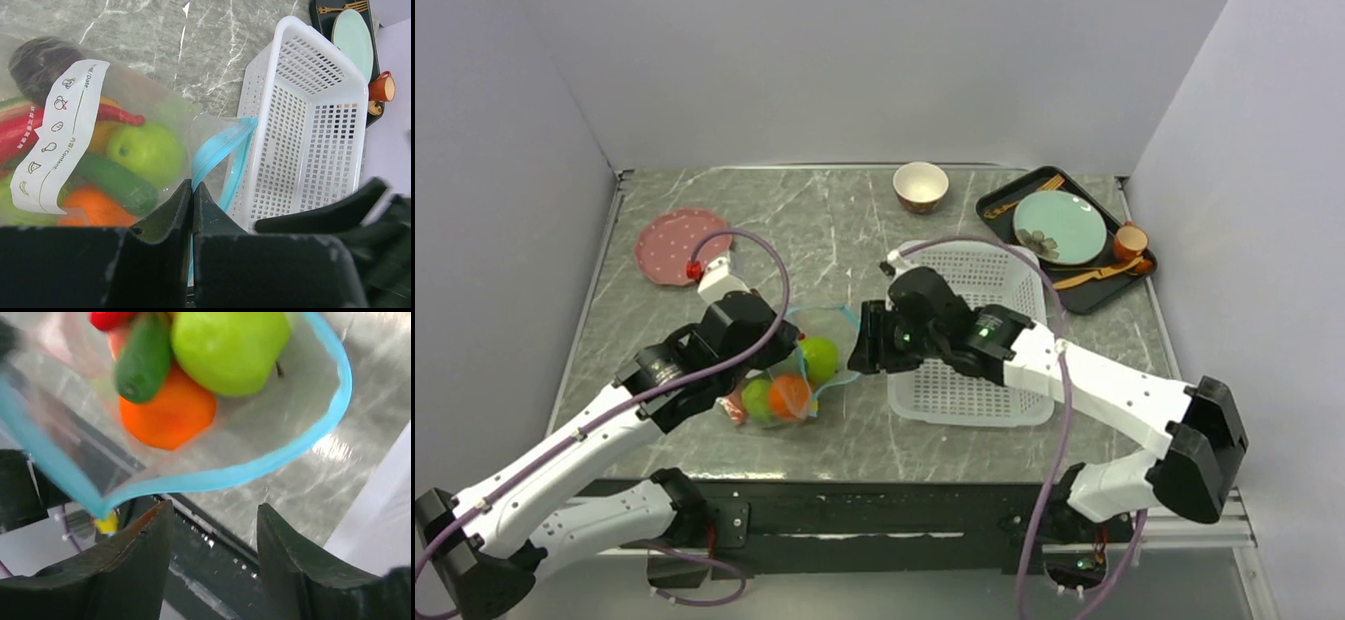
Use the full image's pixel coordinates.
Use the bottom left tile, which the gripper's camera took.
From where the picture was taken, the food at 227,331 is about 20 cm away.
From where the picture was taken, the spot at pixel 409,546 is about 25 cm away.
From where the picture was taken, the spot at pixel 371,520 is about 17 cm away.
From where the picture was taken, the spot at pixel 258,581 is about 35 cm away.
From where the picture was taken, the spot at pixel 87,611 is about 6 cm away.
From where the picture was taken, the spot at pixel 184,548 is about 40 cm away.
